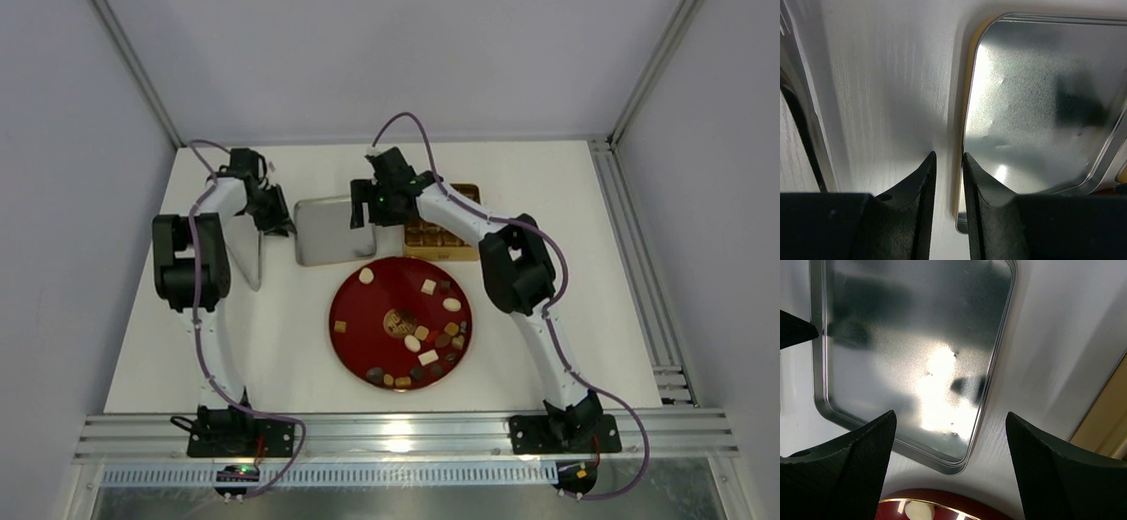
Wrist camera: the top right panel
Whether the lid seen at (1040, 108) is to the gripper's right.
yes
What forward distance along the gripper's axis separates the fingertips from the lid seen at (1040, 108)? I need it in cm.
around 3.8 centimetres
